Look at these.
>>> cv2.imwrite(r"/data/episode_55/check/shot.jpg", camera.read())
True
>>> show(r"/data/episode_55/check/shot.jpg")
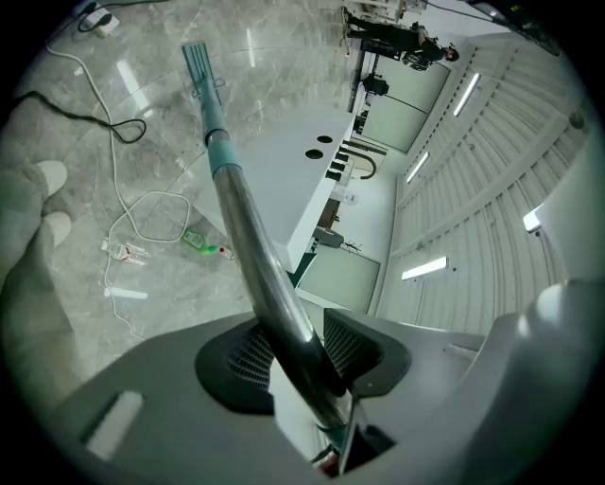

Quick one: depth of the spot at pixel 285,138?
0.84 m
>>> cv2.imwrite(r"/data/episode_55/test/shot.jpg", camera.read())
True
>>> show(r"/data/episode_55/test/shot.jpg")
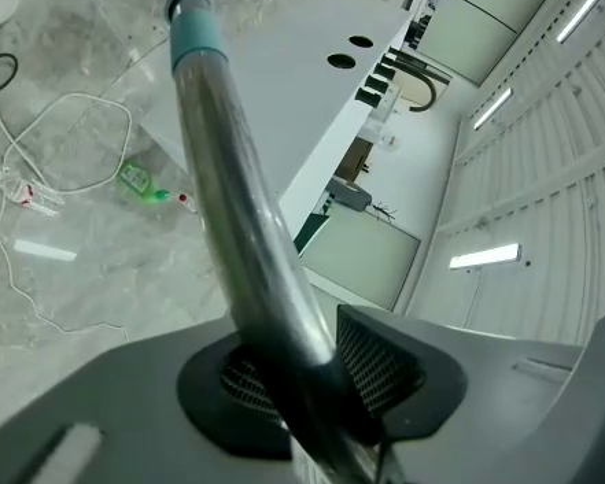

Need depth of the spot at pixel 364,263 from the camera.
3.87 m
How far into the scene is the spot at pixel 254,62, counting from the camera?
0.56 m
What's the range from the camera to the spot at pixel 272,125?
0.51 m
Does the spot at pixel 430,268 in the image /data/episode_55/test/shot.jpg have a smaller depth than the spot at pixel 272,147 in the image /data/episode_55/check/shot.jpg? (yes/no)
no
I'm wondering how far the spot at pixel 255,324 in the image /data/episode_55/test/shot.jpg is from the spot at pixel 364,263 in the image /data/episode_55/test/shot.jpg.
3.99 m
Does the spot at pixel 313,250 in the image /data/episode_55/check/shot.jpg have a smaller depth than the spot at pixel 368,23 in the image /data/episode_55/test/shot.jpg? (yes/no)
no
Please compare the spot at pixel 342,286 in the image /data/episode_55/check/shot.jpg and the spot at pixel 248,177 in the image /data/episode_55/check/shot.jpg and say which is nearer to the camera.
the spot at pixel 248,177 in the image /data/episode_55/check/shot.jpg
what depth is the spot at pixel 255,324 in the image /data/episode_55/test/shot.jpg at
0.08 m
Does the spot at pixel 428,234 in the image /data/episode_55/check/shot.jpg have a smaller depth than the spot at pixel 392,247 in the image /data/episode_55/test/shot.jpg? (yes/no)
yes
